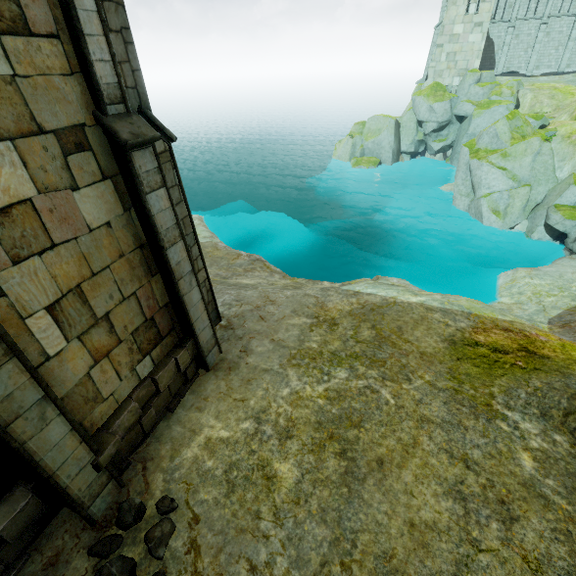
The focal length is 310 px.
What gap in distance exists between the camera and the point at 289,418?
739 cm

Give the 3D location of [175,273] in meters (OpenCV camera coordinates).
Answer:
(-2.50, -0.33, 6.91)

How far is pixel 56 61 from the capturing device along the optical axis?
4495 mm

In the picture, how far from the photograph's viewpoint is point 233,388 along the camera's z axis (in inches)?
316

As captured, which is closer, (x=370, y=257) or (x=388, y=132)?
(x=370, y=257)

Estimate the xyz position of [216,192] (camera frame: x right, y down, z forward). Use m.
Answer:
(-14.83, -20.02, 64.25)

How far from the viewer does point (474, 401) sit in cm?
760

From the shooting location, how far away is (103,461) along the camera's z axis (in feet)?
18.4

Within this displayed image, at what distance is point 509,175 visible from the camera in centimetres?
2373

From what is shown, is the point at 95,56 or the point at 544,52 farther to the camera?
the point at 544,52

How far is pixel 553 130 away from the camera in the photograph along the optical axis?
981 inches

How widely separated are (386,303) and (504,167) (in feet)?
68.0

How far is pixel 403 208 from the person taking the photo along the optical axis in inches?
1228

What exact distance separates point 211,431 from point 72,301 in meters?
4.06

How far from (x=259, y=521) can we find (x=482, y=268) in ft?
73.7

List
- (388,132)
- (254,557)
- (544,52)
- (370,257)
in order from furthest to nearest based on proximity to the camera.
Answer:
(544,52) > (388,132) > (370,257) > (254,557)

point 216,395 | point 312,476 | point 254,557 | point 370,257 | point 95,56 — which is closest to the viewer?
point 95,56

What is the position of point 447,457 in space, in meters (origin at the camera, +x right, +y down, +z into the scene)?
(3.27, 3.48, 6.66)

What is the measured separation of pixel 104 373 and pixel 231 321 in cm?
475

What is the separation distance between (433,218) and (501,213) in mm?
5413

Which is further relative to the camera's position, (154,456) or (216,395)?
(216,395)

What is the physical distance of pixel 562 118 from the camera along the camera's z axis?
28.8m

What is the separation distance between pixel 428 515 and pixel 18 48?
32.0ft
